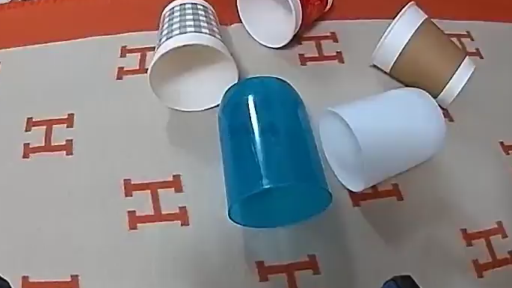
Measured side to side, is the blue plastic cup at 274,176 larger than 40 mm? yep
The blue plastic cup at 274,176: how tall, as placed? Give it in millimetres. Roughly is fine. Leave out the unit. 62
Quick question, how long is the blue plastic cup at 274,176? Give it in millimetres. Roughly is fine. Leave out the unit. 110
